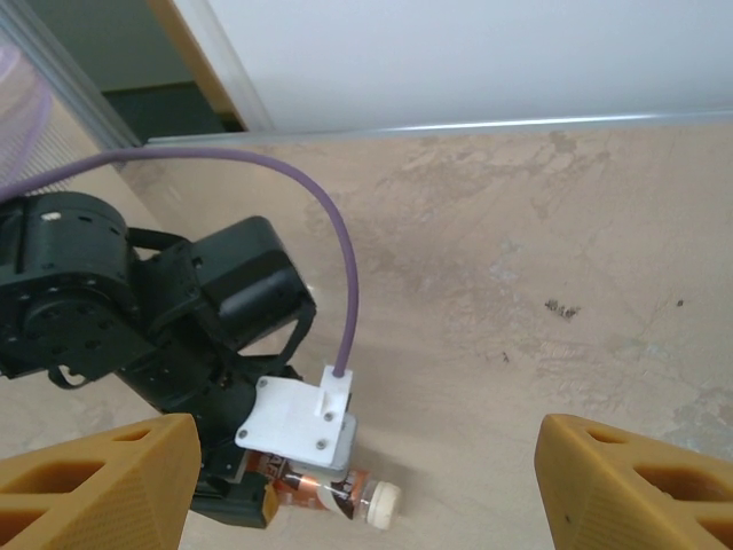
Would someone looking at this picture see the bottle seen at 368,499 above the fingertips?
No.
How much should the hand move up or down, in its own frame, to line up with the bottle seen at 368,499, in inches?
Go 9.4 inches down.
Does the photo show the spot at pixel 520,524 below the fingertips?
Yes.
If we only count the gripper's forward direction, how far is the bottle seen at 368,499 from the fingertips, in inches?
6.4 inches along the approach axis.
